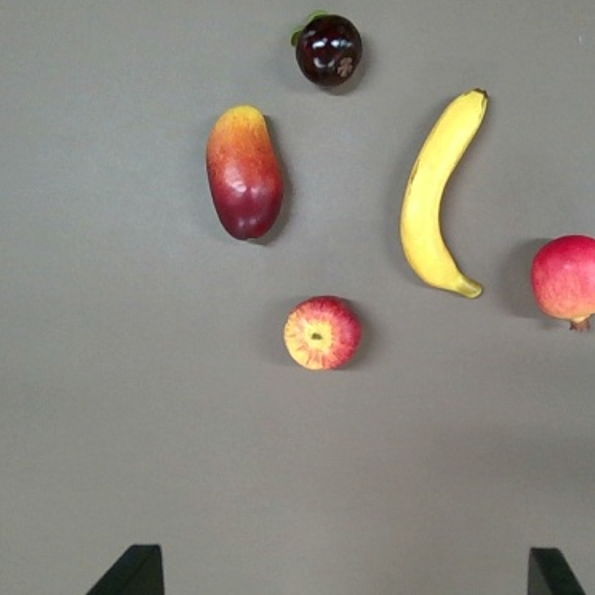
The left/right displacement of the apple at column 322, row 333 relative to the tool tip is 4.7 centimetres left.
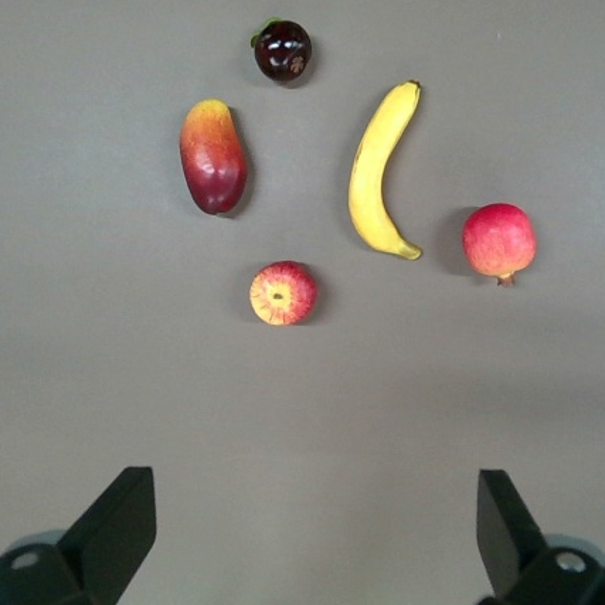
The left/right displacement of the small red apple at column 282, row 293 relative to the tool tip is 6.2 centimetres left.
